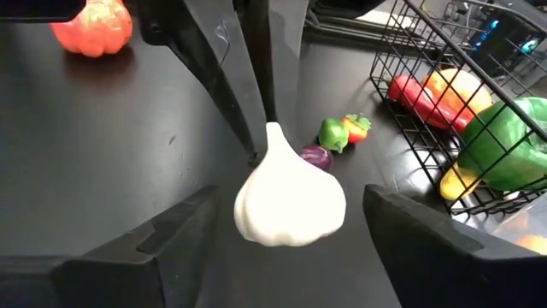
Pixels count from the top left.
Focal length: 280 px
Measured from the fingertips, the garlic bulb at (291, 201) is 2 centimeters away.
